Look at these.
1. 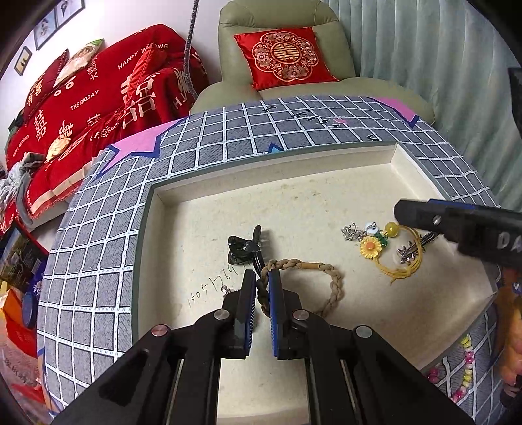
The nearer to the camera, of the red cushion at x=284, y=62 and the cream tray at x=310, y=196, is the cream tray.
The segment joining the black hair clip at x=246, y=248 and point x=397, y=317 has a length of 0.129 m.
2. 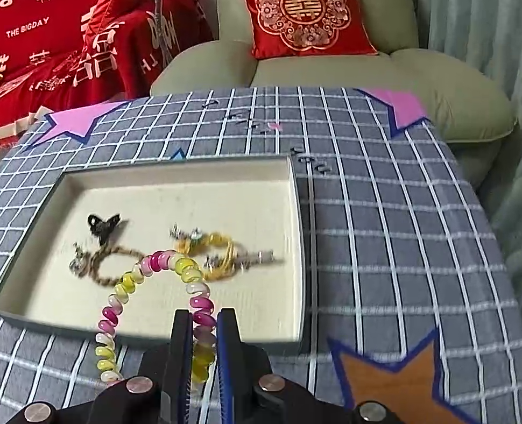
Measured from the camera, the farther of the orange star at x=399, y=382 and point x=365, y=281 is point x=365, y=281.
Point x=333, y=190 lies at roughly 0.373 m from the camera.
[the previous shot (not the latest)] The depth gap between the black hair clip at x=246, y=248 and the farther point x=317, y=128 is 0.136 m.
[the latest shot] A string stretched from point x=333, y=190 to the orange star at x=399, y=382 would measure 0.218 m.
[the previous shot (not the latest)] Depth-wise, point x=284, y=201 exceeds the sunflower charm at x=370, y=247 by 0.045 m.
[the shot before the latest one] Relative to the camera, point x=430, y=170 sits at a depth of 0.214 m.
